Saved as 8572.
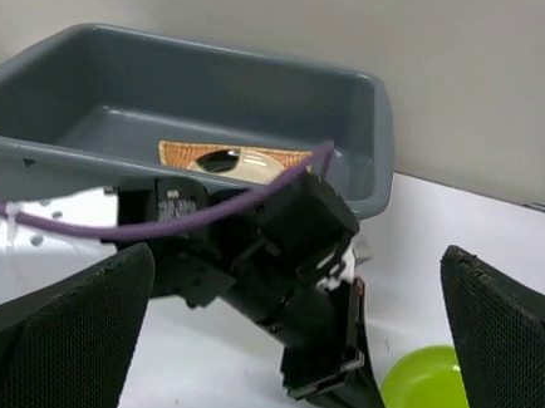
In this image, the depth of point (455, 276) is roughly 5.1 in.
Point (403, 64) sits 28.7 in from the camera.
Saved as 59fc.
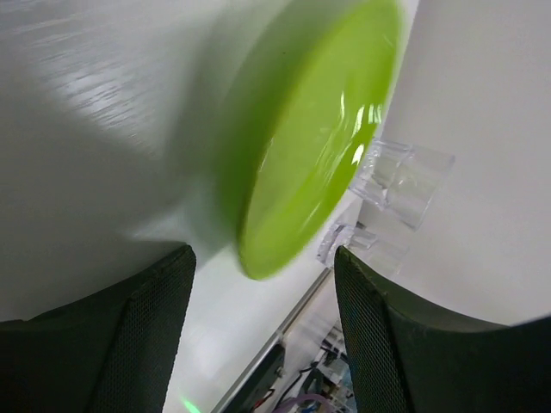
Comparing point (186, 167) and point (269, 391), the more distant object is point (269, 391).
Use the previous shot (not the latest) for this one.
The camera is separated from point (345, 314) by 15.9 in.
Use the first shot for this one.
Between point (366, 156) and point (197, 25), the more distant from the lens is point (197, 25).
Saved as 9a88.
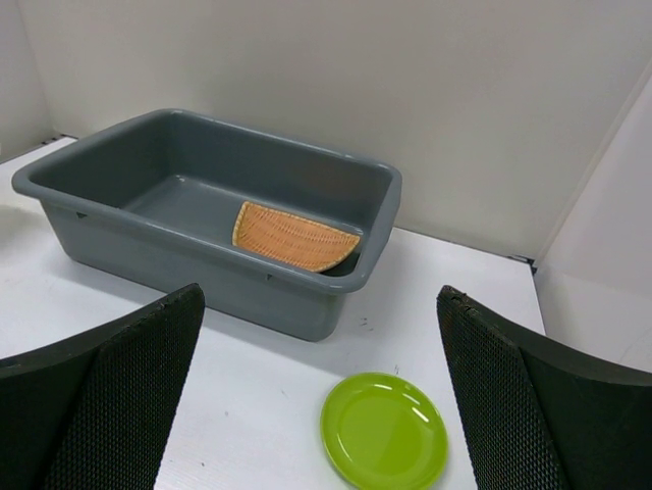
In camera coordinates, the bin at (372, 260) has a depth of 20.0 in.
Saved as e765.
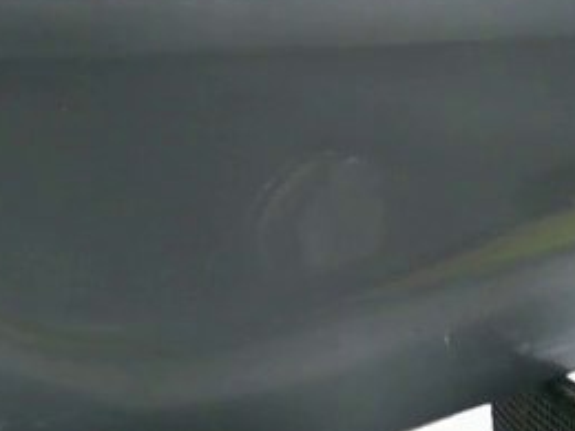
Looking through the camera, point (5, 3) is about 8.1 in away.
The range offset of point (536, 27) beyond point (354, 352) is 7.4 in.
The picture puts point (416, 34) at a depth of 10.5 in.
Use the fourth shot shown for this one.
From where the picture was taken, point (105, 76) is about 8.1 in away.
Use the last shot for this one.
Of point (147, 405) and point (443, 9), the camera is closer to point (147, 405).
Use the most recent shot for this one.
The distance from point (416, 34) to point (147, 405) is 7.9 in.
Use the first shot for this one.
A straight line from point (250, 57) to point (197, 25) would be 4.9 in long.
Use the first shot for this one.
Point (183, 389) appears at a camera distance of 19.2 in.
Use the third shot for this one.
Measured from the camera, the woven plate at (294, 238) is 28.2 in away.
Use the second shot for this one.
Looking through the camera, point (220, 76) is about 4.5 in away.
